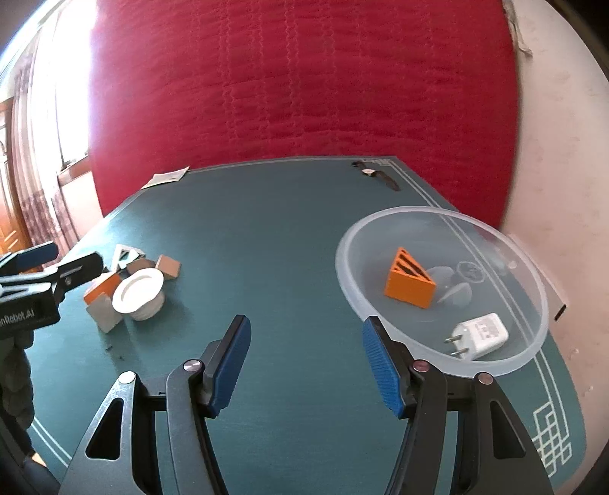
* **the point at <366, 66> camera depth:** 0.47 meters
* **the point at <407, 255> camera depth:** 0.20 meters
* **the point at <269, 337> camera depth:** 0.18 meters
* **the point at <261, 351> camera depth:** 0.17 meters
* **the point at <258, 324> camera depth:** 0.19 meters
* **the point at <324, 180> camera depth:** 0.46 meters
